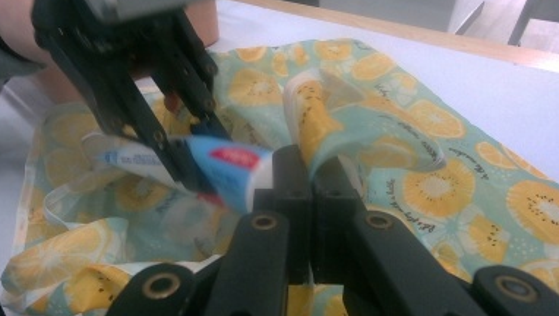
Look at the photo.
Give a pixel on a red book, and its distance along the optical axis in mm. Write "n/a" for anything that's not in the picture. n/a
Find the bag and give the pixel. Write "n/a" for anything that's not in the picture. <315, 116>
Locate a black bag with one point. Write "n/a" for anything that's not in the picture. n/a
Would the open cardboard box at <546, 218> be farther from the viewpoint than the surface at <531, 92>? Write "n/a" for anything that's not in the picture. n/a
